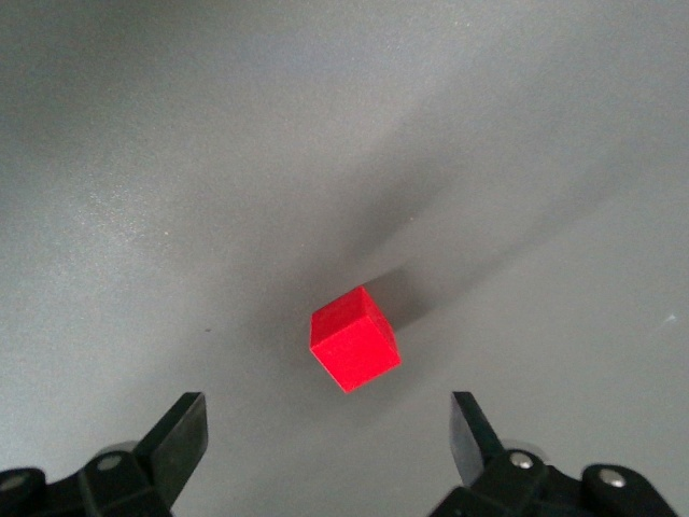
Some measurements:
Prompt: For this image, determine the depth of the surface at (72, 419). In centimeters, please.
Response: 27 cm.

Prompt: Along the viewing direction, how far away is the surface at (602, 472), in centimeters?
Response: 10 cm.

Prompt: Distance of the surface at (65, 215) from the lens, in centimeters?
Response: 22 cm.

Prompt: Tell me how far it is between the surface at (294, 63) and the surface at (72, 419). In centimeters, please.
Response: 26 cm.

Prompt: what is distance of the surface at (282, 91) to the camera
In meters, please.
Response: 0.20 m.

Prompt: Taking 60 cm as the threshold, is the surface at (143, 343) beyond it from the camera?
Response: No.

